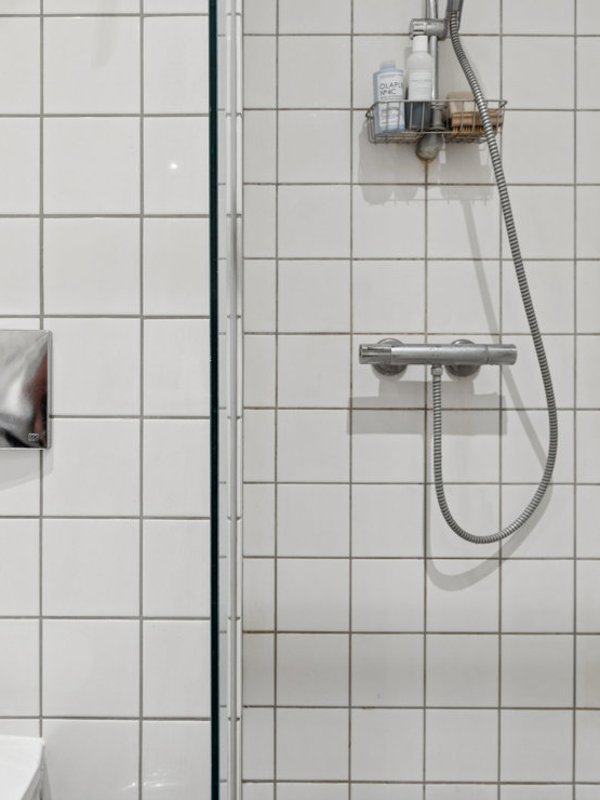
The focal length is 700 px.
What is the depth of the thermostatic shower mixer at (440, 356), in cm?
137.8
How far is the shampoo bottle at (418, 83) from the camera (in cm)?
133.5
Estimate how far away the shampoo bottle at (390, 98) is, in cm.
134.6
